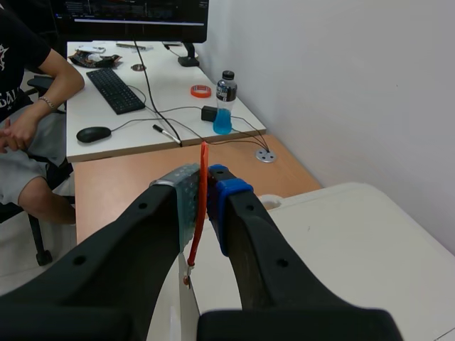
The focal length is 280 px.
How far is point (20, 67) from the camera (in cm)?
105.4
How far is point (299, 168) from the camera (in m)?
0.932
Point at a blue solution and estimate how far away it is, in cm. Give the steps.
Position in the image: (222, 124)
Opposite edges: (222, 109), (222, 134)
Size in pixels = 134 - 109 = 25 px
Physical size: about 9.3 cm
Distance from the camera = focal length * physical size / size in pixels = 280 * 9.3 / 25 = 104.2 cm
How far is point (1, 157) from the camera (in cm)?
97.6
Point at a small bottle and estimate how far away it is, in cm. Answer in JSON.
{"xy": [226, 88], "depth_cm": 90.7}
